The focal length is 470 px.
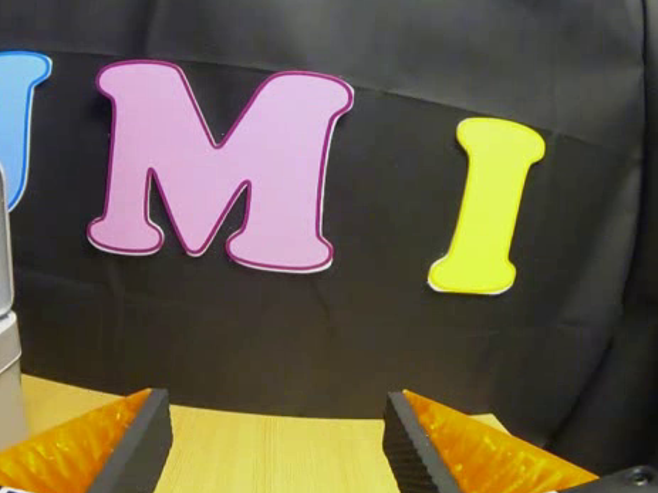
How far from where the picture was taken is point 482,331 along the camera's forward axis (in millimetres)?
718

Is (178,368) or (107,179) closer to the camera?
(107,179)

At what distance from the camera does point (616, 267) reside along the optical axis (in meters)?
0.731

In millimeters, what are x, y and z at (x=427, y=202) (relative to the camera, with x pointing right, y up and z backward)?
(140, 69, -632)

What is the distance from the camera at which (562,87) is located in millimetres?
626

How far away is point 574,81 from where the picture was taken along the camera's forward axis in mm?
628

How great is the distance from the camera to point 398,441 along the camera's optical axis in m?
0.130

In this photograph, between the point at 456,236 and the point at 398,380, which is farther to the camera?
the point at 398,380

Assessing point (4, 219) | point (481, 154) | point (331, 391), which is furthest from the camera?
point (331, 391)

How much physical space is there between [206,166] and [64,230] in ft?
0.768

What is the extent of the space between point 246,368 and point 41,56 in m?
0.613

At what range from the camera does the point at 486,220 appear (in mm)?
656

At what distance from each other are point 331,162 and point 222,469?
51.4 centimetres

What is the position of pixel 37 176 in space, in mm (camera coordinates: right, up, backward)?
(-402, 105, -529)

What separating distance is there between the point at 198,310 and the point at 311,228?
0.215 m

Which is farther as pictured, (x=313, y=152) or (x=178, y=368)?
(x=178, y=368)

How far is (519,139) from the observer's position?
2.066 ft

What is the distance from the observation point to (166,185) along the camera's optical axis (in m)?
0.562

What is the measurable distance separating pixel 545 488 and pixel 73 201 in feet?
2.067

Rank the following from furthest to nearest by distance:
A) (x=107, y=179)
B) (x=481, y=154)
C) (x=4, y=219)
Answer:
(x=481, y=154) → (x=107, y=179) → (x=4, y=219)

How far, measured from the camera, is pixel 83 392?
67.2cm

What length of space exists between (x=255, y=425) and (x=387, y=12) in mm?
754

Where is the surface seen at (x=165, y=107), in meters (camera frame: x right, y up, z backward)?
(-0.208, 0.203, -0.531)
